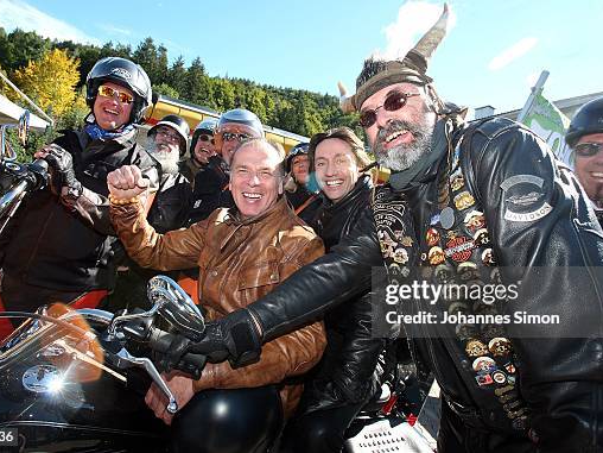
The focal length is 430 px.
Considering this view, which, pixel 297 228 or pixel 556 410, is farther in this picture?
pixel 297 228

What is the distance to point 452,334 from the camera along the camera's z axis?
4.83ft

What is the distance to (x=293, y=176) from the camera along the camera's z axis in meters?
4.60

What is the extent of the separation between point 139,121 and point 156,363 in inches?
96.2

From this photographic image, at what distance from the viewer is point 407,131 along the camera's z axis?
67.3 inches

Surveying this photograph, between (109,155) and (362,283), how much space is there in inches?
81.5

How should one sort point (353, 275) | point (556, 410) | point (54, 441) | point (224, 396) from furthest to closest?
point (353, 275), point (224, 396), point (54, 441), point (556, 410)

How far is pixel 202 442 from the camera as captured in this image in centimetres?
142

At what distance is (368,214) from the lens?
6.70ft

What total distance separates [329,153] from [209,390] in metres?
2.19

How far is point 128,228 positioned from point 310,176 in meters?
1.66

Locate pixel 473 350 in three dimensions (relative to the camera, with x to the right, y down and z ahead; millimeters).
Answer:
(576, 415, 1444)

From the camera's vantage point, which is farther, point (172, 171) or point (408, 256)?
point (172, 171)

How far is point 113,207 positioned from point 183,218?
4.90 ft

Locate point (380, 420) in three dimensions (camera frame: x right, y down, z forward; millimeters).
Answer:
(450, 1102, 2456)

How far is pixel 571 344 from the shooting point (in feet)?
3.41

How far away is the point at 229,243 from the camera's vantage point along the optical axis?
6.56 feet

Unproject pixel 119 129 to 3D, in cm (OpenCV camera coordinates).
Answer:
(-131, -70, 312)

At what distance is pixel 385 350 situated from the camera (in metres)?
2.69

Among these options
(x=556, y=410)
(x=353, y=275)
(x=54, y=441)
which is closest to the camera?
(x=556, y=410)

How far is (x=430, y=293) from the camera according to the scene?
152 cm

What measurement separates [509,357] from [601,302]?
442 millimetres

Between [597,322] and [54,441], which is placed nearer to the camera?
[597,322]
